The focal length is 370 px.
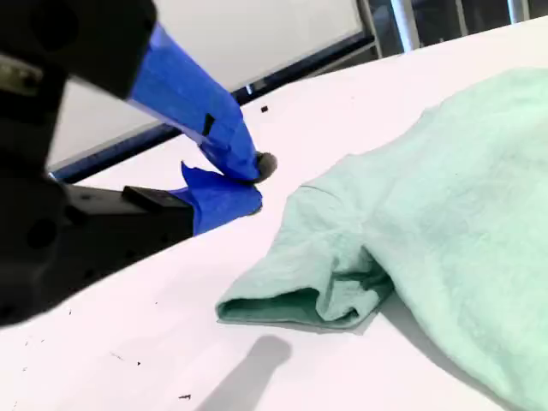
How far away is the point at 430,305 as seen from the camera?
126 millimetres

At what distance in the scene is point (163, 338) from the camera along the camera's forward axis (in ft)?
0.573

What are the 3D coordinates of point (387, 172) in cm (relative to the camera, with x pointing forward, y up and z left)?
(21.4, 1.6, -5.5)

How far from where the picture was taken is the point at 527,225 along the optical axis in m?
0.136

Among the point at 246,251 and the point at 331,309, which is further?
the point at 246,251

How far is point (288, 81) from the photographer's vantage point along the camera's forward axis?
0.996 metres

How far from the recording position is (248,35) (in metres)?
0.914

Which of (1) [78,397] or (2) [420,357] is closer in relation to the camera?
(2) [420,357]

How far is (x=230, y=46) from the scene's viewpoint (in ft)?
2.953

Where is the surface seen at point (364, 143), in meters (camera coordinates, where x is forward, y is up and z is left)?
(0.329, 0.054, -0.064)

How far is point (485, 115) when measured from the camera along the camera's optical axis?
8.75 inches

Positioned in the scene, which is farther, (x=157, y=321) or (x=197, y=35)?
(x=197, y=35)

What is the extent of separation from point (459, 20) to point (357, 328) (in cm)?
186.2

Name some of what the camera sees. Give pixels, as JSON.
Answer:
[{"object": "rumpled sleeve", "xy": [317, 292]}]

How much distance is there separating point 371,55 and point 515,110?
97.9 centimetres

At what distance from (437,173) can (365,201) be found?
38 millimetres

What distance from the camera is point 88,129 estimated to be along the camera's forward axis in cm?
78.5

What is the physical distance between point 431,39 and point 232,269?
170.3 centimetres
